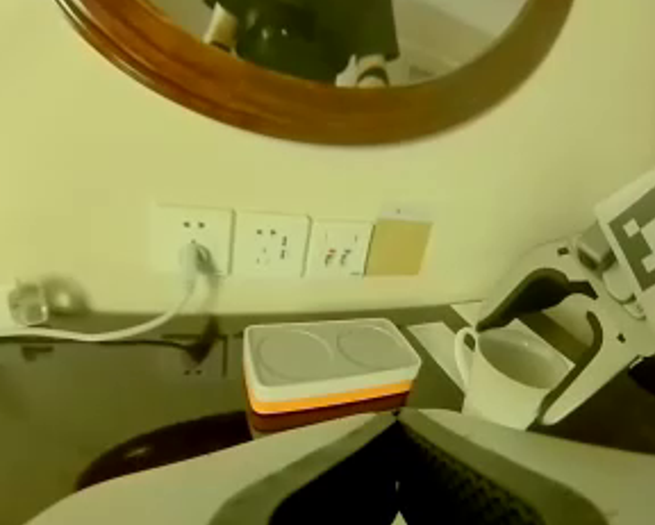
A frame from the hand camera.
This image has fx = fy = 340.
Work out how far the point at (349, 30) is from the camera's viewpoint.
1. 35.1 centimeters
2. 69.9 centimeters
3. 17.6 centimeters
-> 1
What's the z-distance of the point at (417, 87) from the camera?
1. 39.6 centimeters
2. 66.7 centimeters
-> 1
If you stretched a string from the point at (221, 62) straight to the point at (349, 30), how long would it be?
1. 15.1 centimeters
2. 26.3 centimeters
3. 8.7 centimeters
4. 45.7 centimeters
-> 1
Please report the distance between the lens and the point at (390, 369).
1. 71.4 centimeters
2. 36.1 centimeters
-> 2
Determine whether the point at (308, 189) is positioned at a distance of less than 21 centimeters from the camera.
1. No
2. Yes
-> 1
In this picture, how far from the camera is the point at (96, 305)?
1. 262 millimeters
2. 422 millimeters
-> 2
